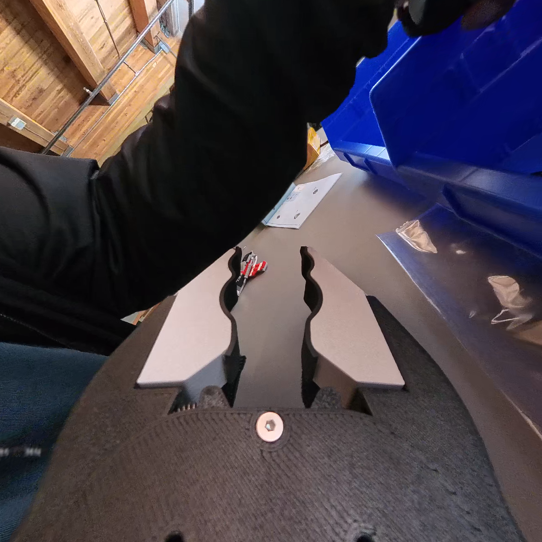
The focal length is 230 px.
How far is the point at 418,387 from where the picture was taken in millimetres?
63

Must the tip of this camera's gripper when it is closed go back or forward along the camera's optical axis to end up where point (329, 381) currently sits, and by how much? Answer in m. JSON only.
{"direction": "back", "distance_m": 0.084}

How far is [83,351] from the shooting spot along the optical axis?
23.6 centimetres

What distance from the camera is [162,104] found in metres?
0.160

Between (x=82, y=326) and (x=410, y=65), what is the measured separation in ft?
1.113

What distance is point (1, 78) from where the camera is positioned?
2.619 metres

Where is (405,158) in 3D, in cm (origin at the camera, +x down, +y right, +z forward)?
(-8.5, 10.1, 17.1)

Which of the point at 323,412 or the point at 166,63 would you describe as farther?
the point at 166,63

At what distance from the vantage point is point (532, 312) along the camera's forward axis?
10.6 centimetres

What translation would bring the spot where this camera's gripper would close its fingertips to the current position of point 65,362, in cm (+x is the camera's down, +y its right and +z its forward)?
(10.7, -20.6, 7.7)

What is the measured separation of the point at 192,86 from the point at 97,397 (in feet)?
0.515

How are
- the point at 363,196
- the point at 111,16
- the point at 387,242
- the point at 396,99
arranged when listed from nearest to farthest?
1. the point at 396,99
2. the point at 387,242
3. the point at 363,196
4. the point at 111,16

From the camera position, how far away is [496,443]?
90 mm

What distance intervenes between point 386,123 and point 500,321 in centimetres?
14.2

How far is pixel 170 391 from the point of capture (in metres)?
0.061

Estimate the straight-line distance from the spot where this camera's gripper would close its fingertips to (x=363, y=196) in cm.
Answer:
20.2

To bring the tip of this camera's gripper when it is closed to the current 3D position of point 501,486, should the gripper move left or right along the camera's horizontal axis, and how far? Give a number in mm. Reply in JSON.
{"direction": "right", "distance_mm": 86}

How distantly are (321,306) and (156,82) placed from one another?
5.750 m

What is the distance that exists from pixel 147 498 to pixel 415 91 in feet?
0.746

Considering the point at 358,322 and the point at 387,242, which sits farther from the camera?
the point at 387,242

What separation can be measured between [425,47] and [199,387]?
22.1cm

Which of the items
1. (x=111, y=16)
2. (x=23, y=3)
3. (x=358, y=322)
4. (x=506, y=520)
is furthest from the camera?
(x=111, y=16)

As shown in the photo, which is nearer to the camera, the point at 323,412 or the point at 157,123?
the point at 323,412

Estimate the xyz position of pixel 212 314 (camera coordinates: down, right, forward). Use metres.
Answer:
(0.016, -0.022, 0.085)

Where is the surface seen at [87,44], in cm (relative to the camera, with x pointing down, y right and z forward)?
(-282.8, -228.9, 283.9)

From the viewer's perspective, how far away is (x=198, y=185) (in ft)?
0.545

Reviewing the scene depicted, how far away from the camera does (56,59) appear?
9.885 feet
